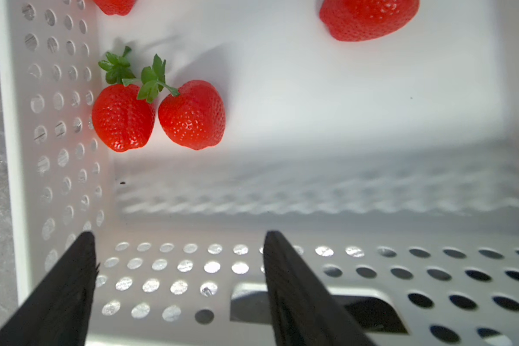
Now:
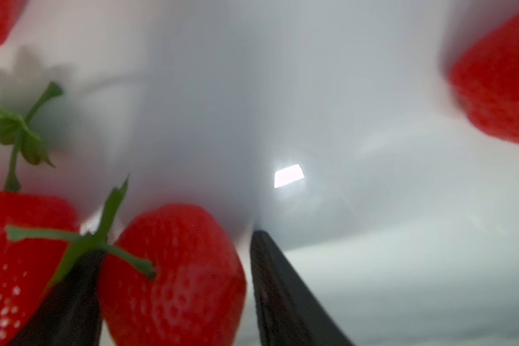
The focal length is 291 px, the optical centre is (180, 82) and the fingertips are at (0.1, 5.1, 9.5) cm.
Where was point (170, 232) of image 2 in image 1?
[187, 83]
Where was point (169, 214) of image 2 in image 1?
[188, 82]
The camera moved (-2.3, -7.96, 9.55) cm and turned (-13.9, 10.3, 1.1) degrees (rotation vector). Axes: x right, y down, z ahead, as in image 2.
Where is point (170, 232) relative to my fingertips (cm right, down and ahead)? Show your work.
Same point in image 1: (187, 83)
Lens distortion: small
Without the rotation = (187, 83) rotated by (13.9, -10.3, -1.1) degrees = (133, 11)
Shift in y = 11 - 232 = -221 px
Pixels from centre = 11 - 82 = -71 px
Depth = (focal length * move down - pixels from centre * move ahead) / shift = (291 * (-7.96) - (-71) * 9.55) / (-221) = (-2316.36 - (-678.05)) / (-221) = -1638.31 / (-221) = 7.4 cm
Right of the camera: about -0.3 cm
Down from the camera: about 3.6 cm
From the fingertips = (right, down, depth) - fingertips = (-0.3, 3.6, 7.4) - (0.1, 5.1, 9.5) = (-0.4, -1.5, -2.1) cm
Is that point where the fingertips would close? no
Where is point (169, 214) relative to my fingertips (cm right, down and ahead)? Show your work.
Same point in image 1: (188, 82)
Lens distortion: small
Without the rotation = (188, 82) rotated by (13.9, -10.3, -1.1) degrees = (134, 10)
Shift in y = 10 - 214 = -204 px
Pixels from centre = 10 - 82 = -72 px
Depth = (focal length * move down - pixels from centre * move ahead) / shift = (291 * (-7.96) - (-72) * 9.55) / (-204) = (-2316.36 - (-687.6)) / (-204) = -1628.76 / (-204) = 8.0 cm
Right of the camera: about -0.3 cm
Down from the camera: about 3.4 cm
From the fingertips = (right, down, depth) - fingertips = (-0.3, 3.4, 8.0) - (0.1, 5.1, 9.5) = (-0.4, -1.7, -1.5) cm
Is that point where the fingertips would close? no
